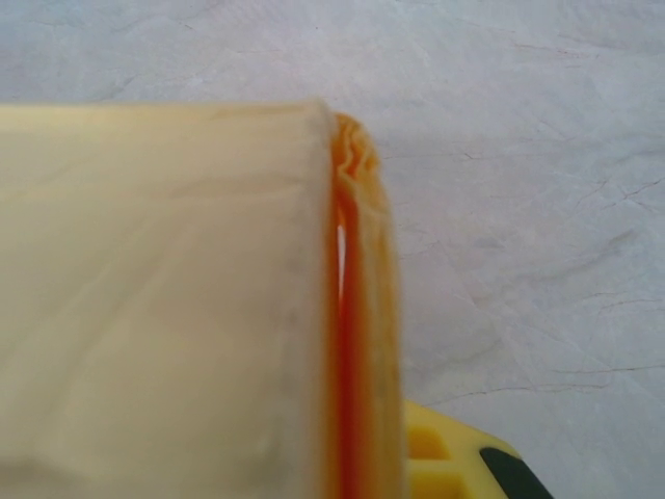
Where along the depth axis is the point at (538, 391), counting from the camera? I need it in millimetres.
183 mm.

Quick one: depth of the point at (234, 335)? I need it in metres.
0.218 m.

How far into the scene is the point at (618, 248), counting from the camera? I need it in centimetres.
21.0 cm.

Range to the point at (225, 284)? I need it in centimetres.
23.8 cm.

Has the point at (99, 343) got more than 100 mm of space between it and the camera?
Yes.

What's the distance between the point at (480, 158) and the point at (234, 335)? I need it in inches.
7.0 in.

